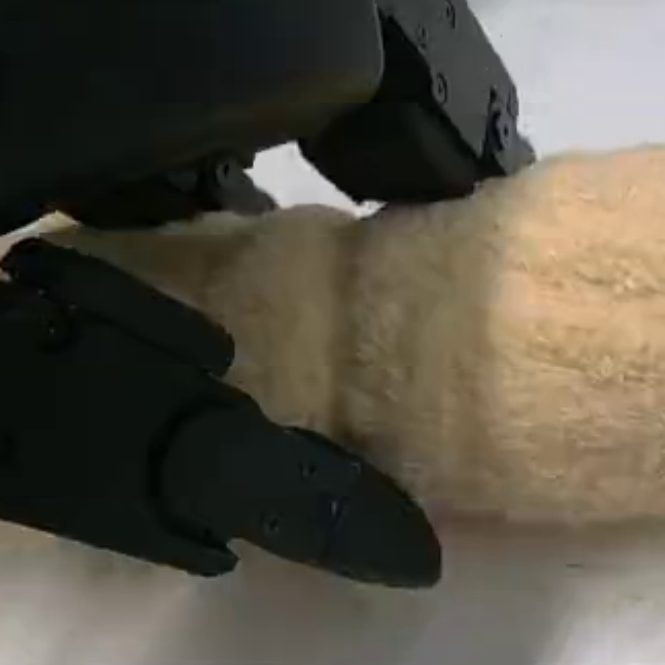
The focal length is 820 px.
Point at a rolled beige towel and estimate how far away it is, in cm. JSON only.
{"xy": [593, 334], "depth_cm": 11.9}
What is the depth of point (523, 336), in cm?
12.1
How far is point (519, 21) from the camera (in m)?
0.276
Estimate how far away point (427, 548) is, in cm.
12.1
